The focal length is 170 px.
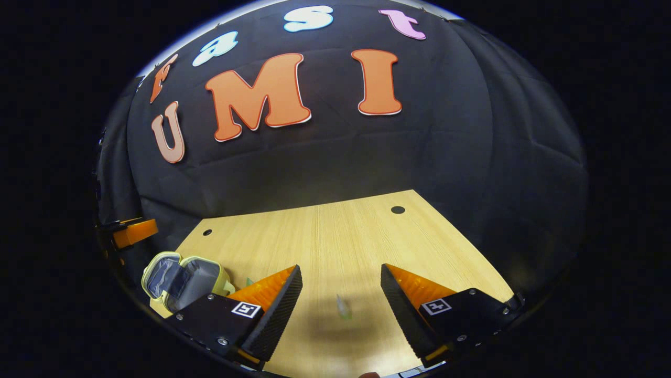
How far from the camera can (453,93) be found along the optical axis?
43.6cm

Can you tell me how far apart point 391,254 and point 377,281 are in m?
0.101

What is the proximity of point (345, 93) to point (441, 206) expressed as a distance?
0.697 m

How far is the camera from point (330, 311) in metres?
0.281

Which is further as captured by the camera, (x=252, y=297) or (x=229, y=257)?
(x=229, y=257)

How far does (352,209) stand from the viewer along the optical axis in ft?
2.150

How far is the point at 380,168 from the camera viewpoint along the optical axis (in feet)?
2.091

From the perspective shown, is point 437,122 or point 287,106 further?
point 437,122

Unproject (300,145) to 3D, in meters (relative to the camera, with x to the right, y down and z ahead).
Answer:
(-0.124, -0.189, 0.554)

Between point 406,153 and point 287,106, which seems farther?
point 406,153

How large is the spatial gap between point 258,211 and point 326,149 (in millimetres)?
435

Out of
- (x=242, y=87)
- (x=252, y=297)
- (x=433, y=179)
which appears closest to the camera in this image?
(x=252, y=297)

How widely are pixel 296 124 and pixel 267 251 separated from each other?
0.480m

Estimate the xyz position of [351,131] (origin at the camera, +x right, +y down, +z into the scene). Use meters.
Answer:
(0.053, -0.241, 0.543)

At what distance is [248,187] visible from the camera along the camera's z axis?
0.627m

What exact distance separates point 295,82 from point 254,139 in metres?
0.263

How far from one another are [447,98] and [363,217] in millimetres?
649

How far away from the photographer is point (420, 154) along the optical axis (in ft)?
2.014

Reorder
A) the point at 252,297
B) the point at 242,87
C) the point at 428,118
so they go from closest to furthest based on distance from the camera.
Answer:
1. the point at 252,297
2. the point at 242,87
3. the point at 428,118

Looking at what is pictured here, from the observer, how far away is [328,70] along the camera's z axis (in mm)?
405

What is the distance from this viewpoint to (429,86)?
0.442 m

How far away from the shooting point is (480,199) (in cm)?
59.2

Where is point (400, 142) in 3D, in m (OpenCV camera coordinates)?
(0.242, -0.218, 0.579)
